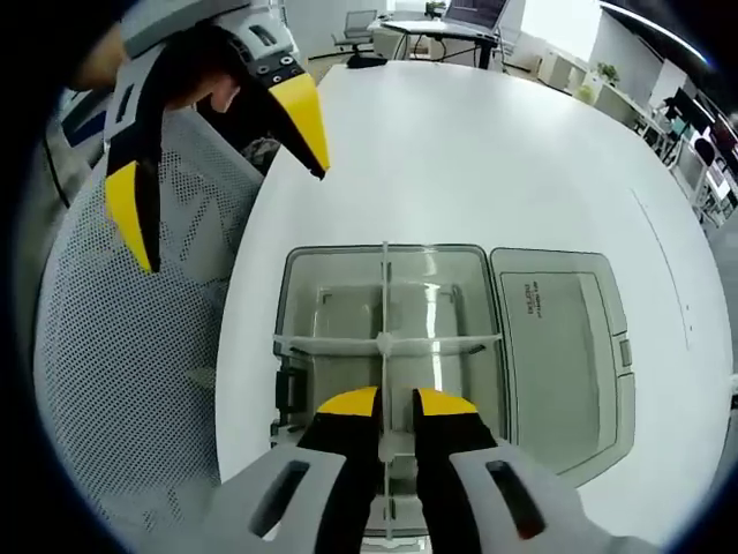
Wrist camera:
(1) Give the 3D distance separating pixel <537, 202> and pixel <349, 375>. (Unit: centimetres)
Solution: It comes to 24.1 cm.
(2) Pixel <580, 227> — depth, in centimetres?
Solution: Depth: 19.9 cm.
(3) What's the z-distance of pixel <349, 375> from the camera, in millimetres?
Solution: 150 mm or so.
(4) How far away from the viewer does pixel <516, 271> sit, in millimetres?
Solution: Maybe 142 mm.
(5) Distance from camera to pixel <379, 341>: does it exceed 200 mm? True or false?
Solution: False
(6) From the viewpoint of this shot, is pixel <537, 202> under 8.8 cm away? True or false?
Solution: False
